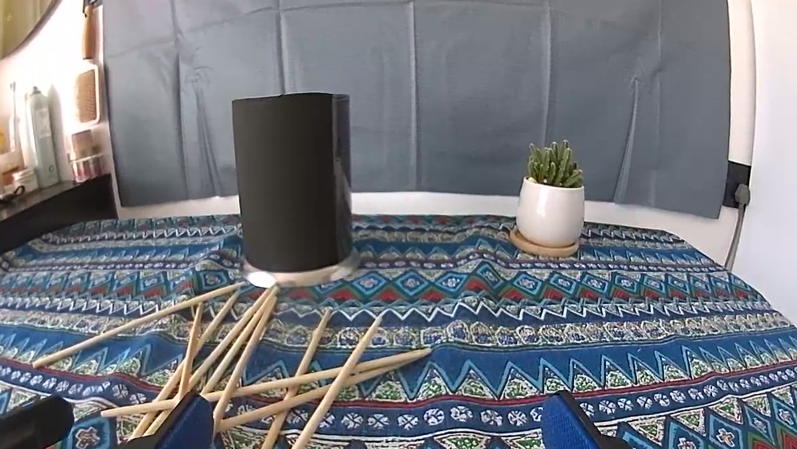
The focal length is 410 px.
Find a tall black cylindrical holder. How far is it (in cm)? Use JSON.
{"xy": [290, 140], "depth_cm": 30.8}
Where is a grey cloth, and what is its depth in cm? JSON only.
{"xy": [489, 8], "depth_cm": 49.6}
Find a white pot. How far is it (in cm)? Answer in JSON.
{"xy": [547, 212], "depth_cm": 40.0}
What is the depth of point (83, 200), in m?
0.615
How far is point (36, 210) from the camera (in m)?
0.497
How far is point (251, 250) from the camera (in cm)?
35.9
